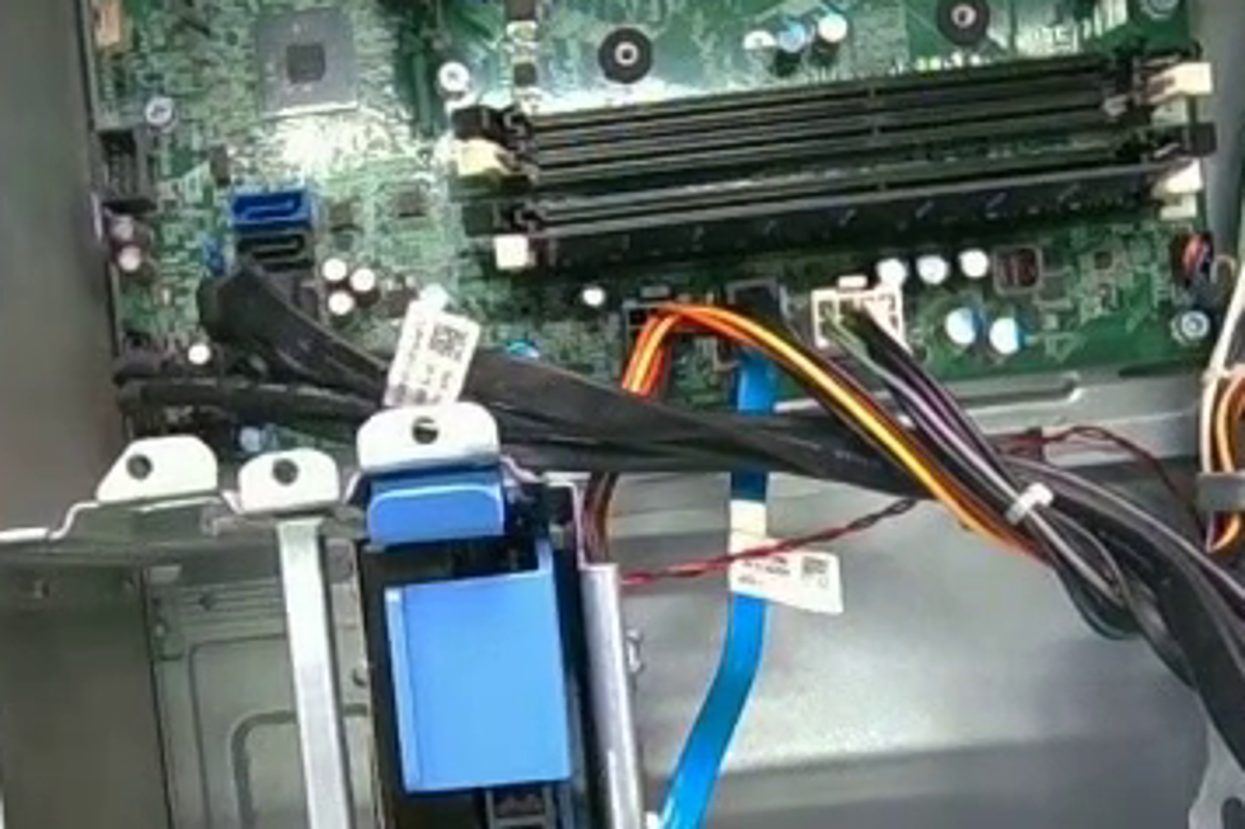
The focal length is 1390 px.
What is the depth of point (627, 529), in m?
0.33
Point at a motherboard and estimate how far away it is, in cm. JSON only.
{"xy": [554, 54], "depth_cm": 31.0}
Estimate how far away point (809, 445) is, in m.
0.26
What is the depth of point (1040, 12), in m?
0.31
